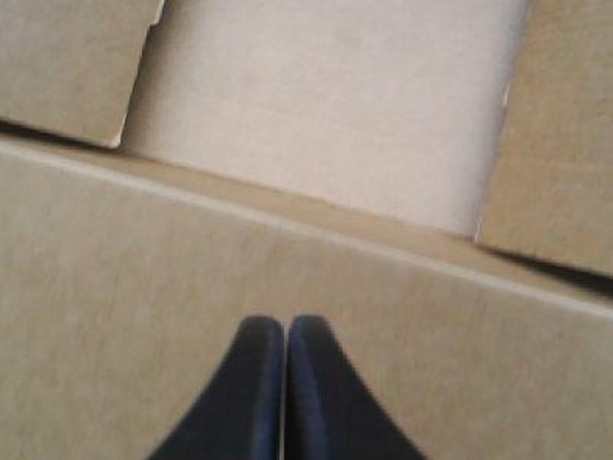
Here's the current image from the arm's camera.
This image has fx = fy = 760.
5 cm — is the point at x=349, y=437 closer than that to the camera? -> nope
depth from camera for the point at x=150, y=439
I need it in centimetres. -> 24 cm
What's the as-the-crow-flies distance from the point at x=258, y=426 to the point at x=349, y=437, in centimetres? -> 1 cm
